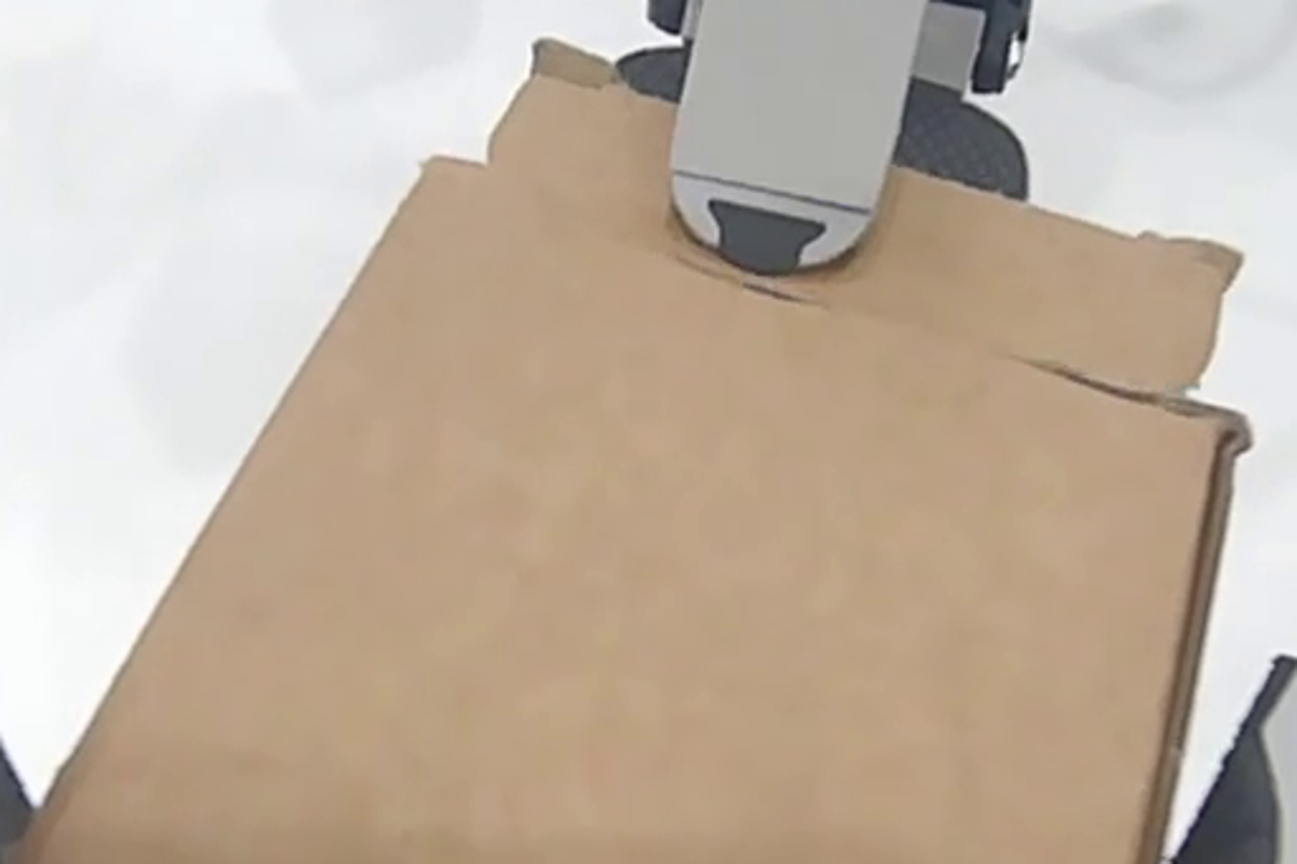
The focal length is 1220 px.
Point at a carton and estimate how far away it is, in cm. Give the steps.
Position in the image: (652, 695)
Endpoints: (258, 439), (1169, 808)
Span in the image = √((1169 − 258)² + (808 − 439)²) = 983 px
Physical span ≈ 8.3 cm
Distance from the camera = focal length × physical span ÷ span in the image = 1220 × 8.3 ÷ 983 = 10.3 cm
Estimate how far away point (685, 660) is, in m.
0.098
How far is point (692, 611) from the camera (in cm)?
10.0
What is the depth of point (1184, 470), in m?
0.109
